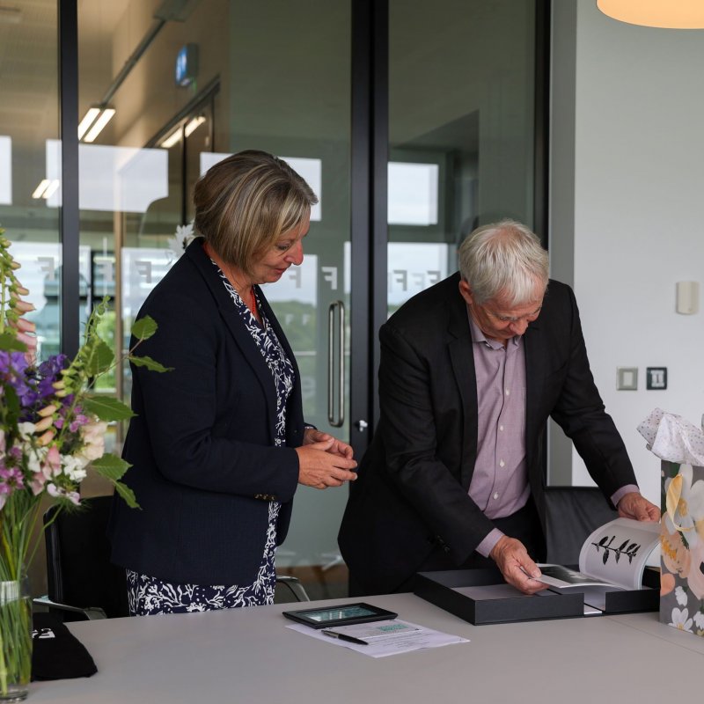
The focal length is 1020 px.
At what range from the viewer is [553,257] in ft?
14.3

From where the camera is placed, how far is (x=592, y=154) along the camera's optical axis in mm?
4211

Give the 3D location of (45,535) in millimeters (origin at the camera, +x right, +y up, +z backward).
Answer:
(-723, -432, -2404)

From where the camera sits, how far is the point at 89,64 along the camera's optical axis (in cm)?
384

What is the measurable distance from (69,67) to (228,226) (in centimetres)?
196

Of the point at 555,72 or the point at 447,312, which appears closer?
the point at 447,312

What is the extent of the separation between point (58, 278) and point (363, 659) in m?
2.43

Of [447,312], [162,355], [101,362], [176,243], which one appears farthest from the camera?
[176,243]

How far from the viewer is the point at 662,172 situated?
14.0 feet

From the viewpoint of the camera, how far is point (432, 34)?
4.28 meters

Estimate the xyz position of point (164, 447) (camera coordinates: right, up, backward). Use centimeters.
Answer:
(-38, -19, -205)

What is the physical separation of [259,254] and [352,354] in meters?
2.02

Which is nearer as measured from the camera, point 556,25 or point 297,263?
point 297,263

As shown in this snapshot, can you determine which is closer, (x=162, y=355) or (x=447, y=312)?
(x=162, y=355)

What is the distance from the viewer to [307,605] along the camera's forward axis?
2164 mm

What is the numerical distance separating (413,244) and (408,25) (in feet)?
2.98

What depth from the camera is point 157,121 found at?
397 centimetres

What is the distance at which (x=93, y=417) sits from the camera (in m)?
1.51

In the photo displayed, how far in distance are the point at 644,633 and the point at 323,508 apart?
7.68 ft

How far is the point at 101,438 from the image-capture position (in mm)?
1492

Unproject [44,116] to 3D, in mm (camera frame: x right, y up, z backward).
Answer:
(-1142, 874, -3787)

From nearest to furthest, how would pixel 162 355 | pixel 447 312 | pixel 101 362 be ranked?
pixel 101 362
pixel 162 355
pixel 447 312

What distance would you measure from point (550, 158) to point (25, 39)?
2.19 metres
